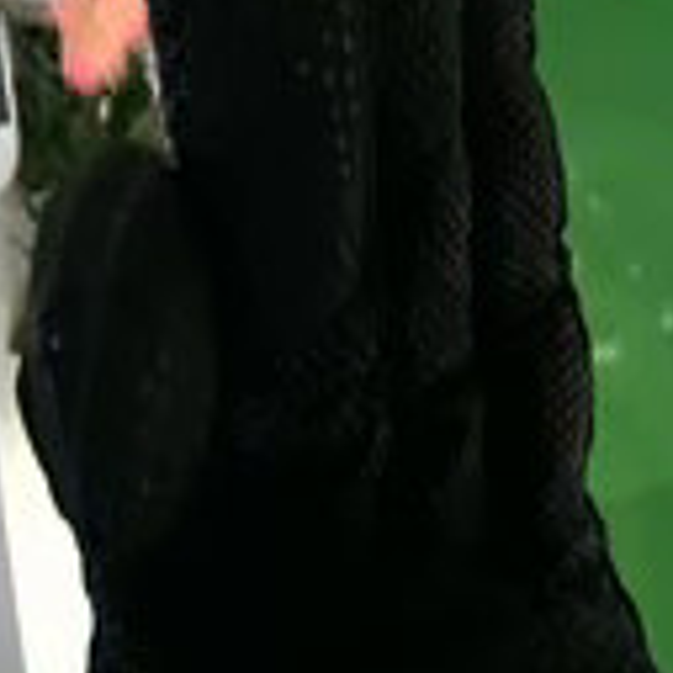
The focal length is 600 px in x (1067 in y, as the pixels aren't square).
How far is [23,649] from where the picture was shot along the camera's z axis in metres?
2.809

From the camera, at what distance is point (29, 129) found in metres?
2.865

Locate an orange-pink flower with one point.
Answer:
(98, 2)

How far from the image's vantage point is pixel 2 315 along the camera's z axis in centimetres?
281.6

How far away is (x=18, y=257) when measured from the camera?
2.930 meters
